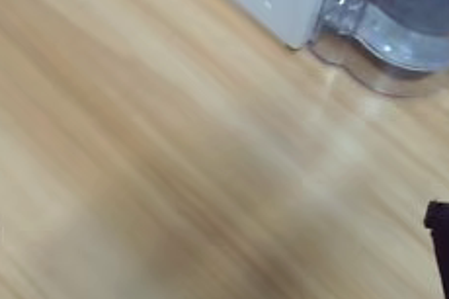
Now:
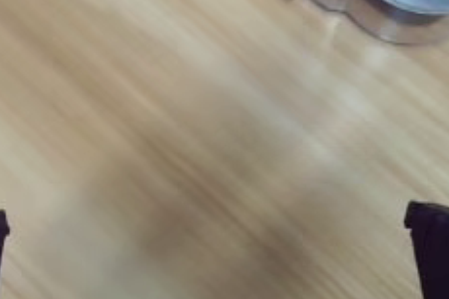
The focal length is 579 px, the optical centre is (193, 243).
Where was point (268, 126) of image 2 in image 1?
[270, 164]
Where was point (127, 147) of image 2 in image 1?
[140, 179]
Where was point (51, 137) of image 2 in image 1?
[70, 167]
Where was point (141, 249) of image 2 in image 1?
[149, 272]
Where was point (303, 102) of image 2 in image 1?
[303, 144]
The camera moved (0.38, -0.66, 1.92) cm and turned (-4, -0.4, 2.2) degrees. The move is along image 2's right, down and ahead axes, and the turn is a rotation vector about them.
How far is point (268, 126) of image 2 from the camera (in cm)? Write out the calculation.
Same point in image 1: (270, 164)
Lens distortion: small
Corrected for the turn = (270, 164) rotated by (4, 0.4, -2.2) degrees = (271, 119)
Parallax in y = 119 − 126 = -7 px, too small to triangulate
Depth by eye ≈ 25.6 cm
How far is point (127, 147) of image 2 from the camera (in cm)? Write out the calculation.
Same point in image 1: (140, 179)
Lens distortion: small
Corrected for the turn = (140, 179) rotated by (4, 0.4, -2.2) degrees = (140, 140)
Parallax in x = 140 − 127 = 13 px
Pixels from centre = 140 − 193 = -53 px
Depth = (focal length × move right − pixels from centre × move ahead) / parallax = (579 × 0.38 − (-53) × 1.92) / 13 = (220.02 − (-101.76)) / 13 = 321.78 / 13 = 24.8 cm
